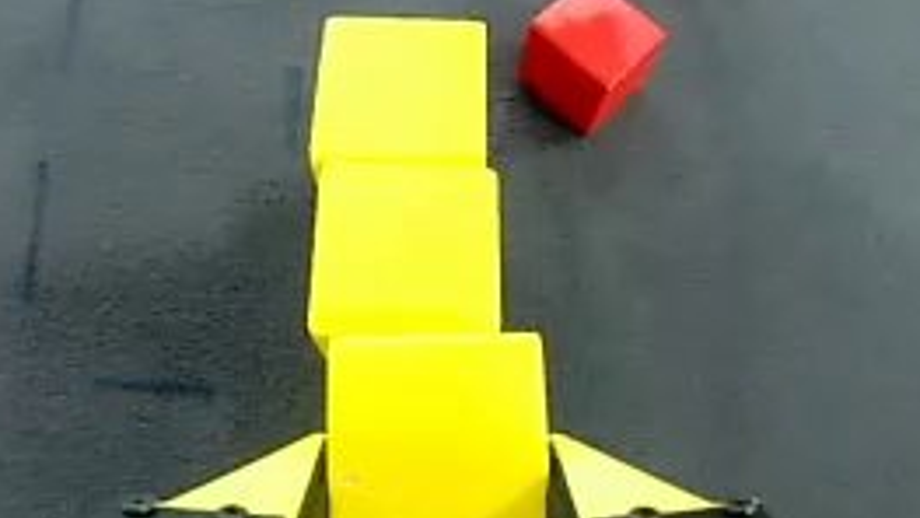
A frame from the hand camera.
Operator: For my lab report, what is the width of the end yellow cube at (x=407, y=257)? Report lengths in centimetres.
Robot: 3.0 cm
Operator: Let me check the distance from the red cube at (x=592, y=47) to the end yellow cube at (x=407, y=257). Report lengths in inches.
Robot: 4.5 in
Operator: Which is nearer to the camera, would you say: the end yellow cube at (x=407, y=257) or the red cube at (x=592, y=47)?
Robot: the end yellow cube
